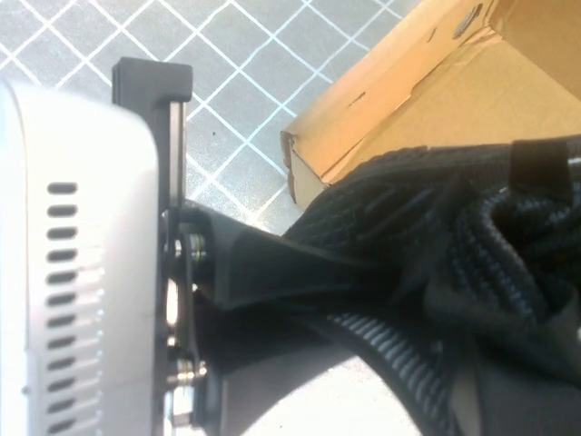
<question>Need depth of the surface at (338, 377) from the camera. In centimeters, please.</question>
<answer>38.1 centimeters.</answer>
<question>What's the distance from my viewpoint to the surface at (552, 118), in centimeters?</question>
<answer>40.0 centimeters.</answer>
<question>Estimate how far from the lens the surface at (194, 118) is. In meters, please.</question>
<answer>0.435 meters.</answer>
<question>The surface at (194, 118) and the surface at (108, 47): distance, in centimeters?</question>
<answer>9.8 centimeters.</answer>
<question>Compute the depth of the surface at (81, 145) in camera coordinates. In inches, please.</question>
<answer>2.5 inches.</answer>
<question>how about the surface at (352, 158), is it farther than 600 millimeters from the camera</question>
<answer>No.</answer>
